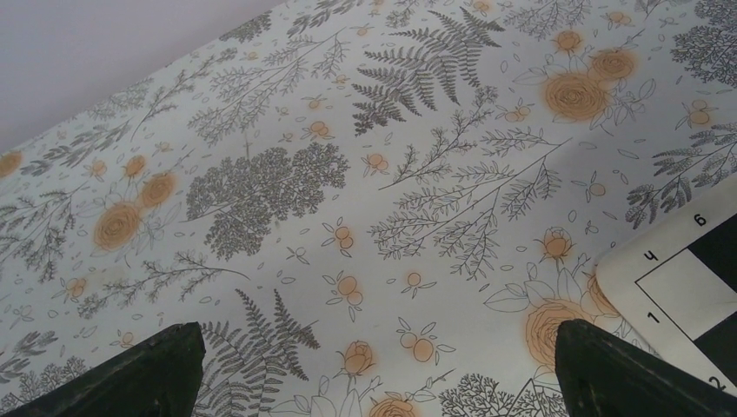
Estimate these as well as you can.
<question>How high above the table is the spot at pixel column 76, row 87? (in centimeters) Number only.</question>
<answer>1.6</answer>
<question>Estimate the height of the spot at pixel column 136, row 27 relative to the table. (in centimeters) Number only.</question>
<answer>3.9</answer>
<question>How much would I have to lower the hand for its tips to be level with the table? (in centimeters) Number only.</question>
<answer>13.4</answer>
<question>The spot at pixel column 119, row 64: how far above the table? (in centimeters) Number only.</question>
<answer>1.7</answer>
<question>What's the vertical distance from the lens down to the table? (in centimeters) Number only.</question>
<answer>23.4</answer>
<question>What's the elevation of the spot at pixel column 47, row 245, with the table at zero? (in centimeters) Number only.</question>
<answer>0.0</answer>
